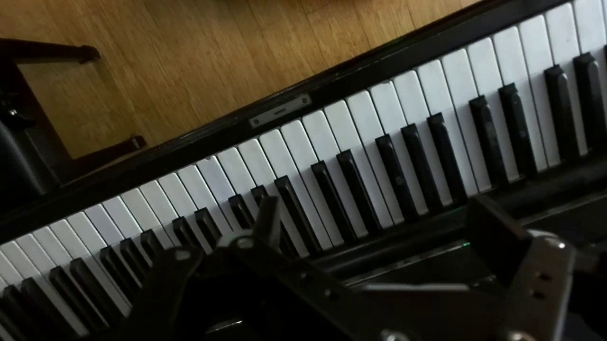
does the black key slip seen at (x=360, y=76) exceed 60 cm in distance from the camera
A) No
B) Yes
A
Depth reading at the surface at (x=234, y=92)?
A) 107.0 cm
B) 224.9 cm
A
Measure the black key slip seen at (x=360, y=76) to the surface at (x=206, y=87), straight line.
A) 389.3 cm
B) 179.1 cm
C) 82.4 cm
C
